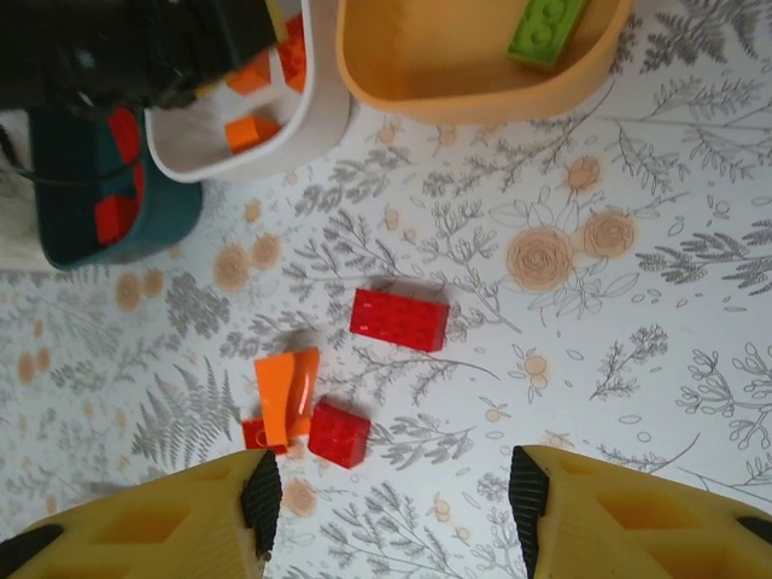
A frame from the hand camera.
- If the items were listed from top to bottom as they appear in the image, would the orange brick seen at column 250, row 132 come after the lime green lego seen at column 548, row 23?
- yes
- If a pointer moved straight across the picture from left to right, would it pass the orange brick seen at column 250, row 132 before the lime green lego seen at column 548, row 23?
- yes
- If a perception system reported the lime green lego seen at column 548, row 23's side relative to the gripper in the camera view with left and right swapped by a bug, which side would it report, left or right?
- left
- In OpenGL-style texture coordinates with v = 0 at the bottom of the image, which has the greater v, the orange brick seen at column 250, row 132 or the lime green lego seen at column 548, row 23?
- the lime green lego
